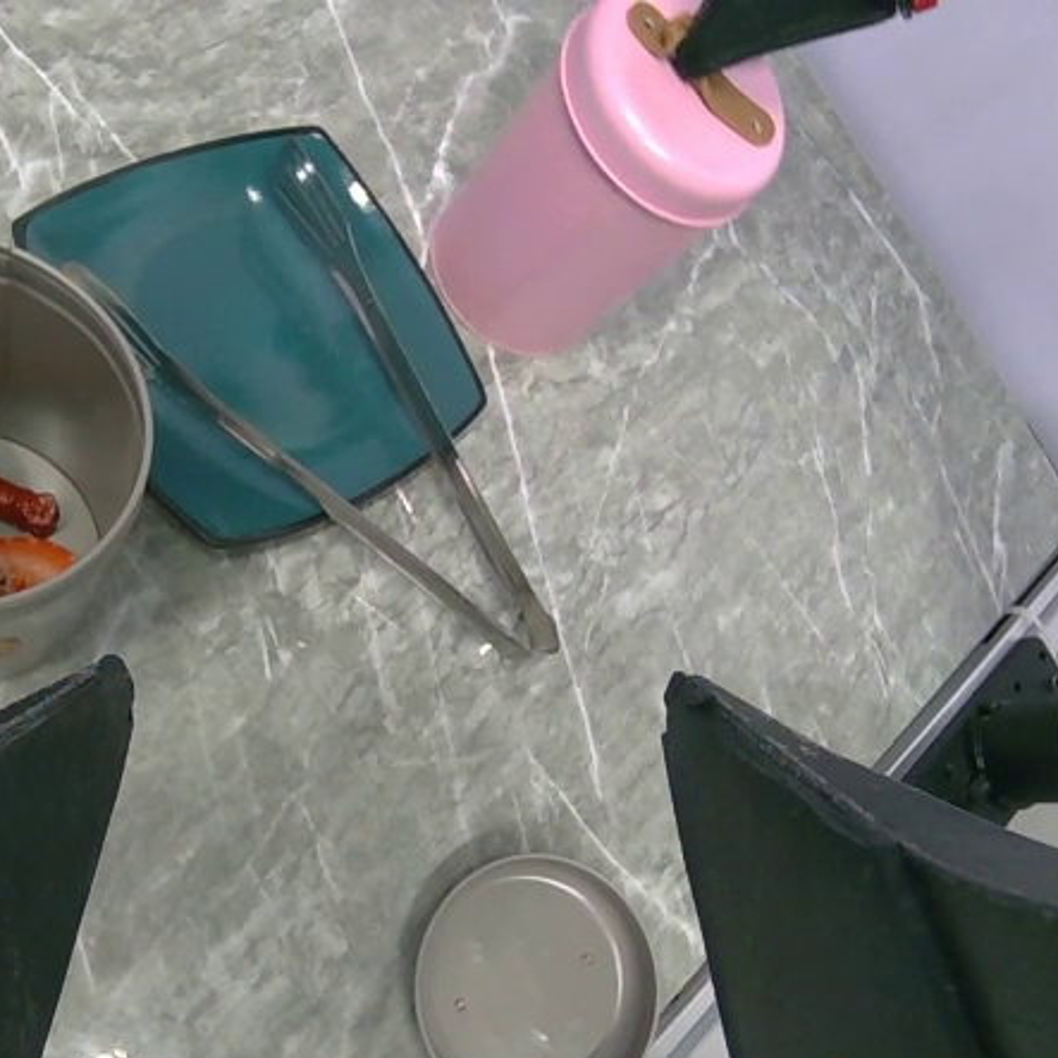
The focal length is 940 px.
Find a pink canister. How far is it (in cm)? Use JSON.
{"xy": [612, 168], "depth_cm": 38.8}
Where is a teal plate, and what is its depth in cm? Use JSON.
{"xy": [187, 232], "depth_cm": 43.5}
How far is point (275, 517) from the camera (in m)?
0.42
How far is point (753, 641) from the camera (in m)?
0.55
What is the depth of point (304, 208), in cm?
46.3
